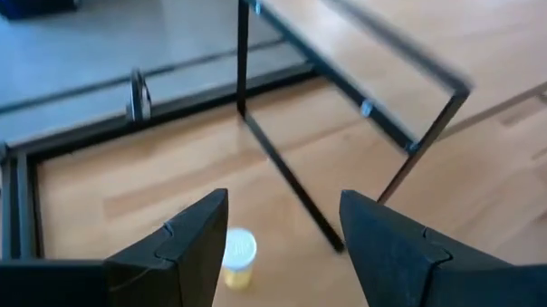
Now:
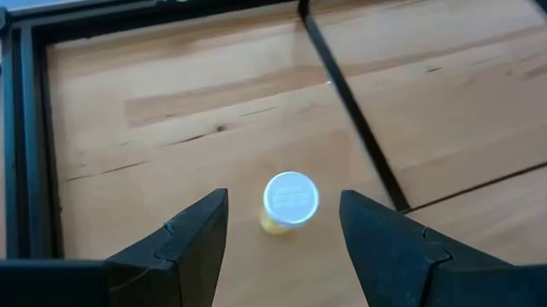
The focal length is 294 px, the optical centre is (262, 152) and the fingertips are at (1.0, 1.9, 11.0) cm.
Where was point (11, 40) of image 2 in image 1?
[9, 166]
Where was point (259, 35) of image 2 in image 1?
[209, 132]
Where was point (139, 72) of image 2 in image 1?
[114, 175]
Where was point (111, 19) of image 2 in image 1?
[90, 138]
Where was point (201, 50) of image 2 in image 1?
[164, 150]
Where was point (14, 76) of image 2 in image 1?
[11, 194]
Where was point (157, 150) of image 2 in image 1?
[131, 234]
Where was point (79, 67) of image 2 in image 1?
[63, 179]
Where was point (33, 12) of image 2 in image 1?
[28, 142]
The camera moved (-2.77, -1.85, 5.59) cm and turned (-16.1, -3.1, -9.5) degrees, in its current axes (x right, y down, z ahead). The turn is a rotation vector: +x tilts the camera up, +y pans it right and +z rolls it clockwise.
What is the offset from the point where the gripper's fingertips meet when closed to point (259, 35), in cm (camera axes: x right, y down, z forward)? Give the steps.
Match in image 1: (209, 132)
Lens distortion: small
With the camera's turn undone = (209, 132) rotated by (16.1, 3.1, 9.5) degrees = (234, 38)
Disparity in x = 234 - 259 = -25 px
Pixels from centre = 234 - 262 = -28 px
Depth = (focal length * move right - pixels from centre * move ahead) / disparity = (294 * (-2.77) - (-28) * 5.59) / (-25) = (-814.38 - (-156.52)) / (-25) = -657.86 / (-25) = 26.3 cm
Right of the camera = (x - centre x) * depth / focal length = (259 - 262) * 26.3 / 294 = -0.3 cm
Down from the camera = (y - centre y) * depth / focal length = (35 - 152) * 26.3 / 294 = -10.5 cm
From the fingertips = (right, down, depth) - fingertips = (-0.3, -10.5, 26.3) - (1.0, 1.9, 11.0) = (-1.3, -12.4, 15.3) cm
Would the fingertips close on that exact spot? no
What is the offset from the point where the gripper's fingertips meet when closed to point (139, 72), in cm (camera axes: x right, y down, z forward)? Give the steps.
Match in image 1: (114, 175)
Lens distortion: small
With the camera's turn undone = (114, 175) rotated by (16.1, 3.1, 9.5) degrees = (135, 68)
Disparity in x = 135 - 139 = -4 px, too small to triangulate
Estimated depth: about 24.0 cm
Right of the camera: about -10.2 cm
Down from the camera: about -6.6 cm
From the fingertips = (right, down, depth) - fingertips = (-10.2, -6.6, 24.0) - (1.0, 1.9, 11.0) = (-11.2, -8.5, 13.0) cm
Would the fingertips close on that exact spot? no
